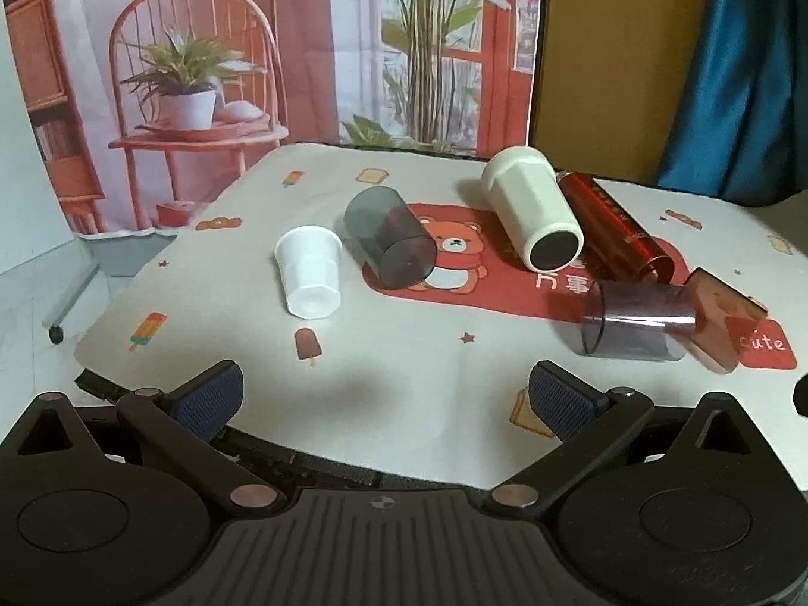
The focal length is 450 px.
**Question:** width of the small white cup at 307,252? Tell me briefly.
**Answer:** That'd be about 0.054m.

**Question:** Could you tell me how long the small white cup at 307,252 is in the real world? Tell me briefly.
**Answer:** Around 0.085m long.

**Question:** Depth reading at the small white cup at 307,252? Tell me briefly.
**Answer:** About 0.397m.

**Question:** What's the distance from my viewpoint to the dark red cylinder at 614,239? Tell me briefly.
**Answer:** The depth is 0.421m.

